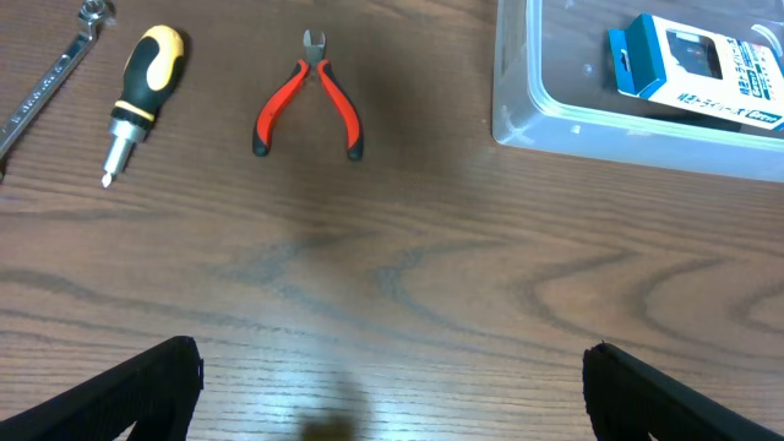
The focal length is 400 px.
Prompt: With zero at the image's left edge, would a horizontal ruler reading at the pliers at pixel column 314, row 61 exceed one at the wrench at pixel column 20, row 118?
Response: Yes.

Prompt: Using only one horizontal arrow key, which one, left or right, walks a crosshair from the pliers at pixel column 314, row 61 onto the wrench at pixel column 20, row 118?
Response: Left.

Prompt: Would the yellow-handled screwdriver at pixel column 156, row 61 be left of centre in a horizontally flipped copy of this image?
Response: No.

